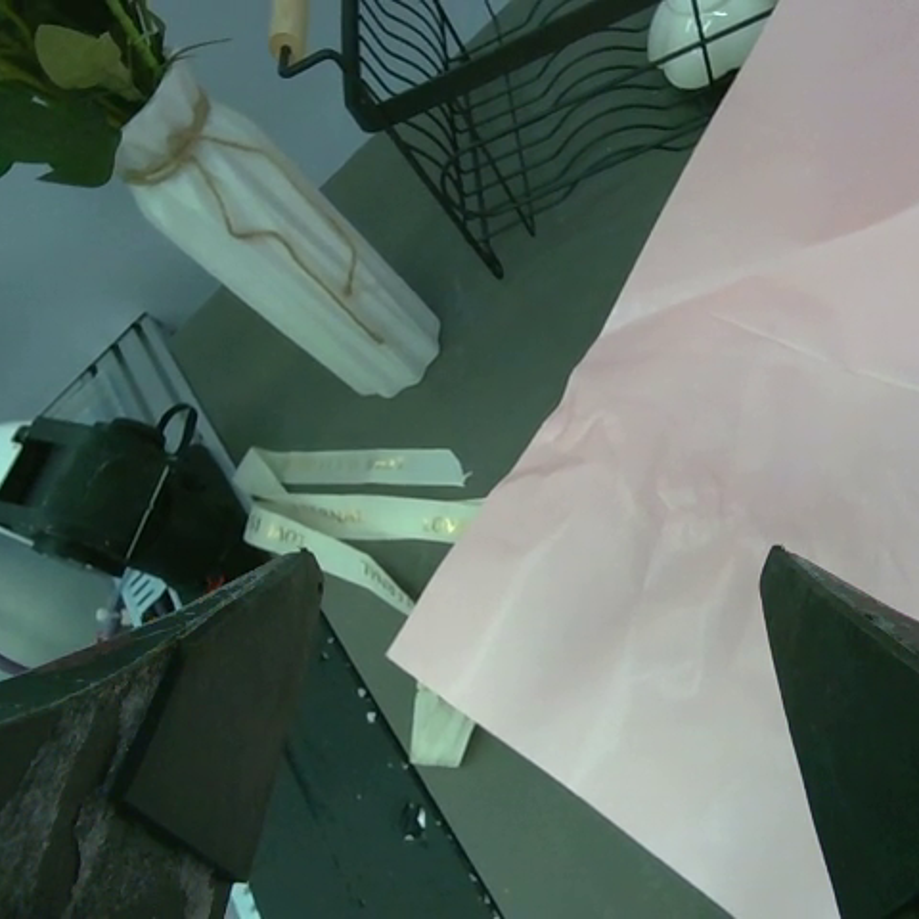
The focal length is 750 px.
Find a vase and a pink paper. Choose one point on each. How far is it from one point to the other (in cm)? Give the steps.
Vase: pixel (207, 177), depth: about 37.8 cm
Pink paper: pixel (879, 355), depth: about 40.5 cm
Offset in the image plane: about 36.3 cm
Depth offset = 40.5 - 37.8 = 2.7 cm
Distance = sqrt(offset in the image plane^2 + depth offset^2) = sqrt(36.3^2 + 2.7^2) = 36.4 cm
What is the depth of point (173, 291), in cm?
73.4
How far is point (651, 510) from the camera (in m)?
0.41
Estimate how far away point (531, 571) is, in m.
0.42
